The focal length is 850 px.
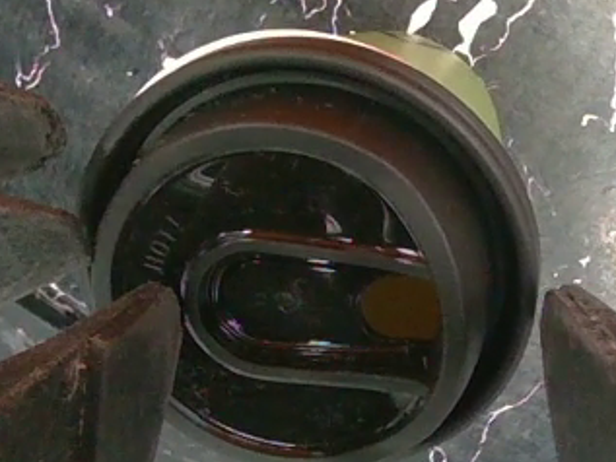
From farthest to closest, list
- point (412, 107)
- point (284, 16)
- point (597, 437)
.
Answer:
point (284, 16)
point (412, 107)
point (597, 437)

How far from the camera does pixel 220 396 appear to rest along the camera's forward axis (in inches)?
6.25

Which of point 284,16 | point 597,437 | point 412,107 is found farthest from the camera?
point 284,16

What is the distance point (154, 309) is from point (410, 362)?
0.147ft

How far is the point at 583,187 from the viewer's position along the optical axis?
0.841 ft

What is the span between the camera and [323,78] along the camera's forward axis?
14.2 cm

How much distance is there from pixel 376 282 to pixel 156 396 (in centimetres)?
4.1

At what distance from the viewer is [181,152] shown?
141 millimetres

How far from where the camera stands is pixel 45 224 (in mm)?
145

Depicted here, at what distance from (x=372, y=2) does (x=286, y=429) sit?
0.471ft

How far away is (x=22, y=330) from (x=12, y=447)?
254 mm

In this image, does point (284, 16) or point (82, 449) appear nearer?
point (82, 449)

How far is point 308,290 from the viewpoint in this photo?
0.149 m

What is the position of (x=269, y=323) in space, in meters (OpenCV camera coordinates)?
(-0.006, 0.016, 0.153)

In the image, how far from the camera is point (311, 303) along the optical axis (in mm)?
150

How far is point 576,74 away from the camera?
0.803 ft

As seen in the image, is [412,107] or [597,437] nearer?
[597,437]

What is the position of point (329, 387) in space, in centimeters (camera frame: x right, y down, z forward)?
(0.4, 2.8, 15.2)

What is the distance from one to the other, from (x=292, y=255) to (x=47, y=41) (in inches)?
6.86

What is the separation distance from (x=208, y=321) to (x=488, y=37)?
0.140 m

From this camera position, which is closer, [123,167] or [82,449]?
[82,449]

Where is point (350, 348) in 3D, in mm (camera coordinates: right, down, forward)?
(8, 21, 151)

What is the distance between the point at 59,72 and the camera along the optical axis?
286 millimetres
